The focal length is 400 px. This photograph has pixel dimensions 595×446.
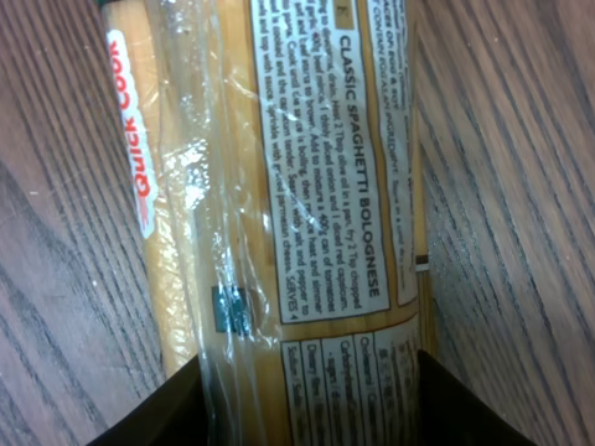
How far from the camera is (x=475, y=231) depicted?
108 millimetres

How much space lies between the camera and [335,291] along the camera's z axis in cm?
6.8

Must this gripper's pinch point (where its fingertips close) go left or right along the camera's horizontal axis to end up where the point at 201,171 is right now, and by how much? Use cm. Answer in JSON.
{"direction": "left", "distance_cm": 2.3}

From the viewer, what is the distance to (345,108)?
68mm

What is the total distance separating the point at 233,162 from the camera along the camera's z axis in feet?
0.229

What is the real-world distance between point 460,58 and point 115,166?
103 millimetres

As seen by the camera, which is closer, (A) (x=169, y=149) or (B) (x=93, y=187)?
(A) (x=169, y=149)

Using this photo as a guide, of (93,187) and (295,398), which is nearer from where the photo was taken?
(295,398)

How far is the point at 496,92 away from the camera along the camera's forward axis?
10.7 centimetres

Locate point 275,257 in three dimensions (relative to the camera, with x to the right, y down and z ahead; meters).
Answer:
(-0.003, 0.006, 0.068)

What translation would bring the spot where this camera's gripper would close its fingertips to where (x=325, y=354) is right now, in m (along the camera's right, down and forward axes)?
(0.000, -0.012, -0.027)

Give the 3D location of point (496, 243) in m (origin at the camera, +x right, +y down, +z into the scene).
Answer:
(0.055, 0.006, 0.107)

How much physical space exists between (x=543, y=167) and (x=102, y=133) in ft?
0.414

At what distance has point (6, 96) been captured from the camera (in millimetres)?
125

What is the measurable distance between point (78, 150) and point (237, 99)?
76 millimetres

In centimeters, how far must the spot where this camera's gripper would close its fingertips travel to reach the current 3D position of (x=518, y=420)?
6.0

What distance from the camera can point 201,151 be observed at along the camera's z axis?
0.074m

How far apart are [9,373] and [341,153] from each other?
12.5cm

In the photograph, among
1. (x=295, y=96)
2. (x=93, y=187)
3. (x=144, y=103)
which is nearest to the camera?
(x=295, y=96)

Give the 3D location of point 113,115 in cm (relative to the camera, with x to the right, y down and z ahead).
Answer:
(-5.4, -3.2, 12.1)

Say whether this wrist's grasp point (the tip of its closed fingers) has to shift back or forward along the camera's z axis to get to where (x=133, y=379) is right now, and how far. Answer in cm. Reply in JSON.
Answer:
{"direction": "forward", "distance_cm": 2.6}

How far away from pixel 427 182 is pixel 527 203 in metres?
0.028

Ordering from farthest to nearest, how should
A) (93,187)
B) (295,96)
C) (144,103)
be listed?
(93,187)
(144,103)
(295,96)

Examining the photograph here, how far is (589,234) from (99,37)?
150 mm

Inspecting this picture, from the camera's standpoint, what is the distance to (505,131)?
4.19 inches

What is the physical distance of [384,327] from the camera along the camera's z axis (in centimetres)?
6.9
